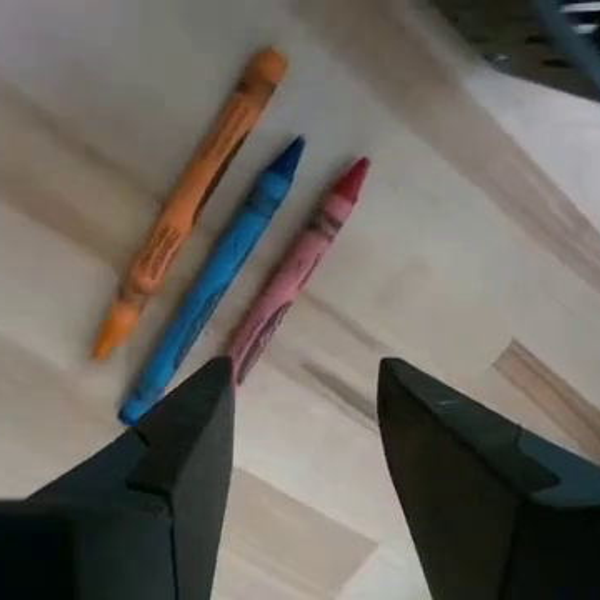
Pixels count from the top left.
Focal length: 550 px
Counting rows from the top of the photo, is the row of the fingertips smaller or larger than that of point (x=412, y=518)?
The row number is smaller for the fingertips.
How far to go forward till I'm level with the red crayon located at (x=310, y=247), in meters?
The along-axis distance from the fingertips to the red crayon located at (x=310, y=247) works out to 0.052 metres.
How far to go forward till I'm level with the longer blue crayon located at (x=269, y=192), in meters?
The along-axis distance from the fingertips to the longer blue crayon located at (x=269, y=192) works out to 0.050 metres.
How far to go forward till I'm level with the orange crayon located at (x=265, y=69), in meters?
The along-axis distance from the fingertips to the orange crayon located at (x=265, y=69) works out to 0.051 metres.
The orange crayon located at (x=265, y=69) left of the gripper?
yes
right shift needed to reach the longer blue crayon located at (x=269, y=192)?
no
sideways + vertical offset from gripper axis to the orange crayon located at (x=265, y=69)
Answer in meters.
Aligning the claw with the orange crayon located at (x=265, y=69) in the gripper's frame takes 0.011 metres left and 0.061 metres up.
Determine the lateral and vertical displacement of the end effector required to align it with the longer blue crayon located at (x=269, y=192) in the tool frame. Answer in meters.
Aligning the claw with the longer blue crayon located at (x=269, y=192) in the end effector's frame takes 0.010 metres left and 0.030 metres up.
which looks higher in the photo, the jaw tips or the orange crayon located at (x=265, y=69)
In the photo, the orange crayon located at (x=265, y=69) appears higher than the jaw tips.
